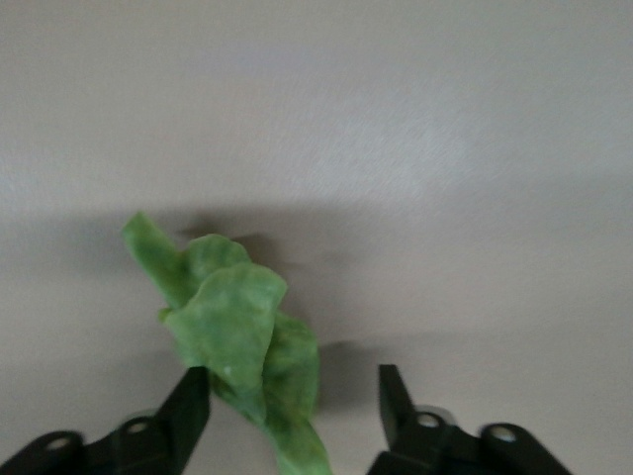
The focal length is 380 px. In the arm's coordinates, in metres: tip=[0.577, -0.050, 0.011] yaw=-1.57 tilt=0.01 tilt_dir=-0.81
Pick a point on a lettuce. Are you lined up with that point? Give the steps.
Lettuce: pixel (238, 332)
Spot straight below the gripper: (293, 378)
Offset right in the image ≈ -0.018 m
Offset up in the image ≈ 0.028 m
Image right, in the arm's axes = (cos(yaw), sin(yaw)) = (cos(-1.57), sin(-1.57)) = (0.001, -1.000)
Image up, in the arm's axes = (-sin(yaw), cos(yaw)) = (1.000, 0.001)
Move = offset right * image right + offset up * image up = -0.018 * (0.001, -1.000) + 0.028 * (1.000, 0.001) = (0.028, 0.018) m
Target = tip + move = (0.577, -0.050) + (0.028, 0.018) = (0.605, -0.032) m
Distance to move = sqrt(0.028^2 + 0.018^2) = 0.033 m
Lined up (within 0.02 m)? 0.033 >= 0.02, so no
